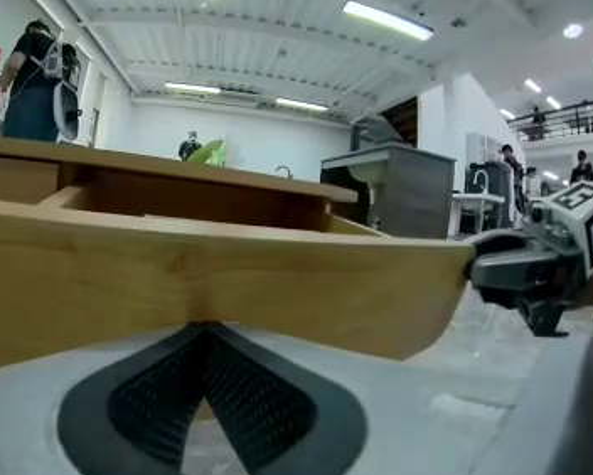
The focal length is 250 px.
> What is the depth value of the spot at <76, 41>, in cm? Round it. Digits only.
212
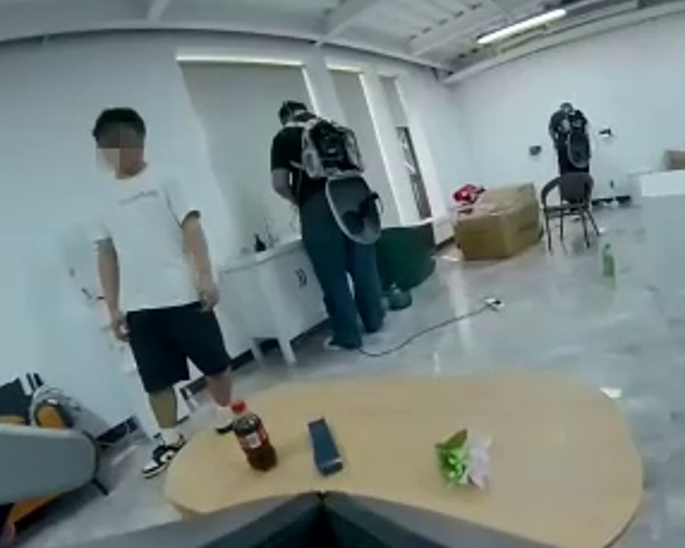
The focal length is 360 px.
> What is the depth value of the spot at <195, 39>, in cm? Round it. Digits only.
277
